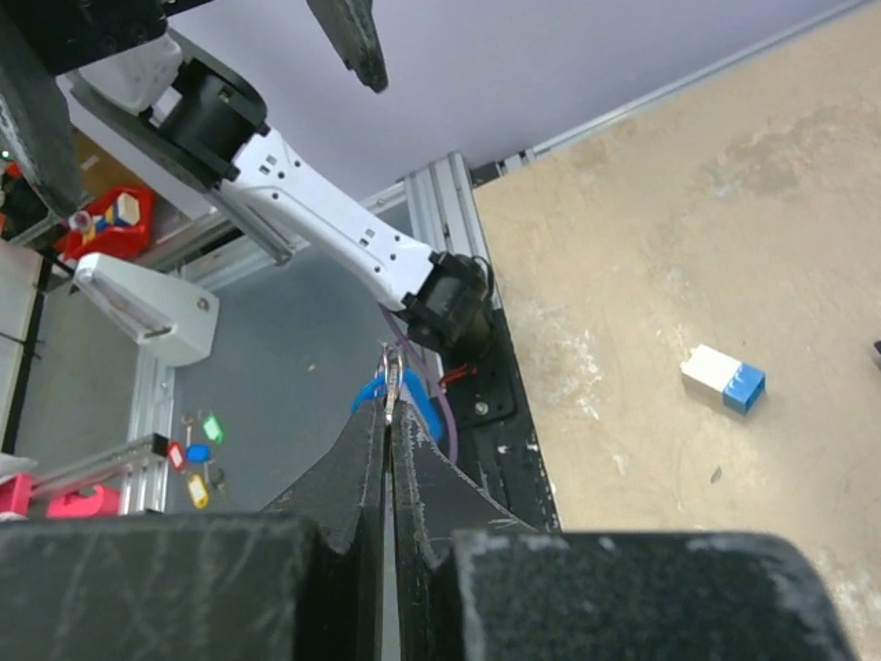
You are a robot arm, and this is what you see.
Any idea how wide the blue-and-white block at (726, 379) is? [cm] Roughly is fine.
Probably around 4 cm.

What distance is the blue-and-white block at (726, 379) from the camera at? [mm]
I'd estimate 510 mm.

